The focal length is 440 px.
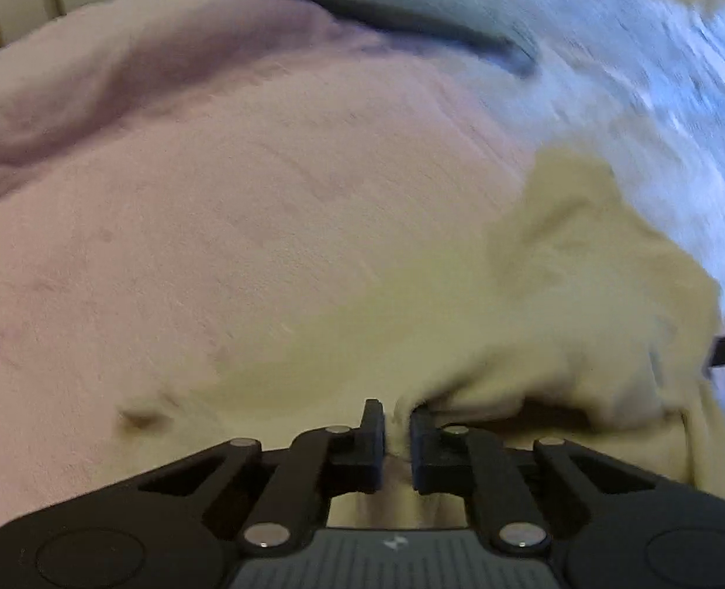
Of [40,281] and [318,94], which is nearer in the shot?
[40,281]

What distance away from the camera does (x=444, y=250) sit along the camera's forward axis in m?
0.300

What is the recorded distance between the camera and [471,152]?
378 millimetres

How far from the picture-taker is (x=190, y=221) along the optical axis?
1.083 feet

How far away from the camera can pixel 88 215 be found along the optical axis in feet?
1.117

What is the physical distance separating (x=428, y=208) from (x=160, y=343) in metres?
0.219

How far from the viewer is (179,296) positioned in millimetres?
288

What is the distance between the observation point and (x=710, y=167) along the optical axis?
38.8 centimetres

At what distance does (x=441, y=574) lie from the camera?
5.1 centimetres

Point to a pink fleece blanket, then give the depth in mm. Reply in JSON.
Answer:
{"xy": [199, 223], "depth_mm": 329}

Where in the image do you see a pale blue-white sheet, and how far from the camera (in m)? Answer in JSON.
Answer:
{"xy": [724, 125], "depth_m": 0.479}

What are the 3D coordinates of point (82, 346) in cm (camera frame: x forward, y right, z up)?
(26.6, -20.1, -3.4)

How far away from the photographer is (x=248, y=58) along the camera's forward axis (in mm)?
474

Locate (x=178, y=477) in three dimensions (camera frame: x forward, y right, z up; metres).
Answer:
(0.080, -0.039, -0.037)

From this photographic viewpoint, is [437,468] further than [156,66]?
No

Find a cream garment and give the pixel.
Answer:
(550, 305)

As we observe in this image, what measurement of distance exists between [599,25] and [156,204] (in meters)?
0.790

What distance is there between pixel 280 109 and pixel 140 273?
227 mm

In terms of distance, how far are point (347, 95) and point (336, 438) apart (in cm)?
41.6

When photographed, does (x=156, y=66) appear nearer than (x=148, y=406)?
No
